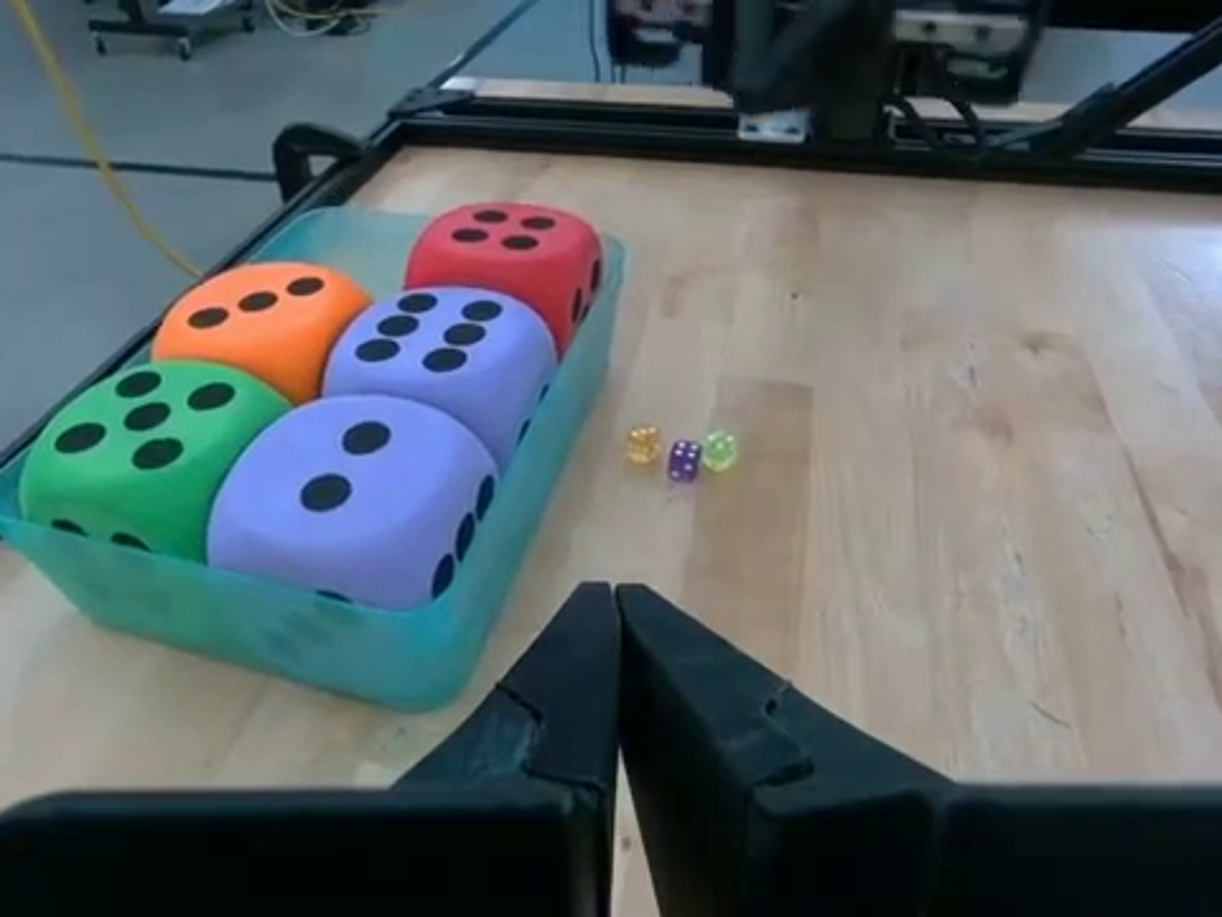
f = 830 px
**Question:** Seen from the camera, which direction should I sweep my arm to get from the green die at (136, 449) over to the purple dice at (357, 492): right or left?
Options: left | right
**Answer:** right

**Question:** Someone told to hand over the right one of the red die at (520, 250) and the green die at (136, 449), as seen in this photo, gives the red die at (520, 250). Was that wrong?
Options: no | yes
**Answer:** no

